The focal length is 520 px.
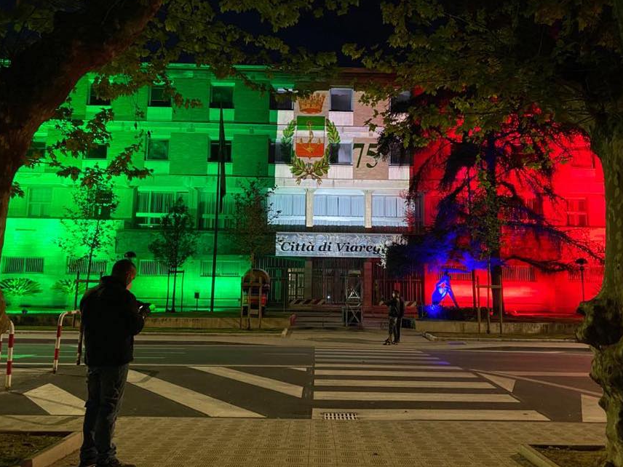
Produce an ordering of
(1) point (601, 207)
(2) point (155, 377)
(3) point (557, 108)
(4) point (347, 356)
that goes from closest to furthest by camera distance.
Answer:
1. (3) point (557, 108)
2. (2) point (155, 377)
3. (4) point (347, 356)
4. (1) point (601, 207)

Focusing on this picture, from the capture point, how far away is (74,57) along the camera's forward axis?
496 cm

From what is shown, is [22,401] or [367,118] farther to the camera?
[367,118]

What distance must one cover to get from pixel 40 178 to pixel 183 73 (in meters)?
10.7

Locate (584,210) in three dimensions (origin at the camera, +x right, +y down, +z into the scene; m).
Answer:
(16.92, -1.42, 31.56)

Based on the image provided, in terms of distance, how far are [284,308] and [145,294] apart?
8.44 m

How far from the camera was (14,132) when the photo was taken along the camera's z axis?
4706 mm

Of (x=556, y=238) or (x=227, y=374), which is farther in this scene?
(x=556, y=238)

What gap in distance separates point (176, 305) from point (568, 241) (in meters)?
21.7

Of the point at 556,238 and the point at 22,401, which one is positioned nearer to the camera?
the point at 22,401

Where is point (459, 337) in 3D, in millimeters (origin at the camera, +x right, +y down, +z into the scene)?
(6072, 4251, 21024)

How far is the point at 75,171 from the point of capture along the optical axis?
26.8 feet

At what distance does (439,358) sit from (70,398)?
9.45 metres

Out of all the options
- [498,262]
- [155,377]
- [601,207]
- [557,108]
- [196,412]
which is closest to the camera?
[557,108]

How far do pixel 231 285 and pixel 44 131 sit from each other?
1454 centimetres

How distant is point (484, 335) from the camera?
852 inches

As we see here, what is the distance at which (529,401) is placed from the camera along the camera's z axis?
29.1 feet

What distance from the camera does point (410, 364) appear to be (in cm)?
1305

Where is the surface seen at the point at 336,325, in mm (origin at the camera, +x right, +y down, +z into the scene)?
(1278, 4667, 26130)

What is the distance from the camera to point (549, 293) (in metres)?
30.9

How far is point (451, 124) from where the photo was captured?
6347mm

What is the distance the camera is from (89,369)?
4.97 m

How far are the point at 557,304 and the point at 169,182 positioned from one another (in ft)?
80.9
